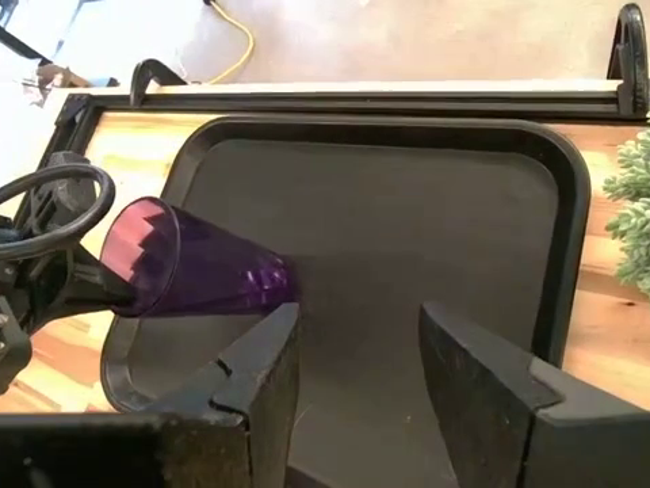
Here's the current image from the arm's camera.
the spot at (566, 312) depth estimate - 32 cm.
the spot at (566, 312) → the spot at (601, 60) length - 123 cm.
the spot at (601, 60) depth value - 123 cm.
farther one between the spot at (233, 190) and the spot at (18, 102) - The spot at (18, 102).
sensor-to-spot at (58, 84) distance - 214 cm.
distance from camera to the spot at (405, 445) - 35 cm.
d(the spot at (58, 84), the spot at (18, 102)) - 52 cm.
the spot at (233, 190) to the spot at (405, 445) straight line - 33 cm.
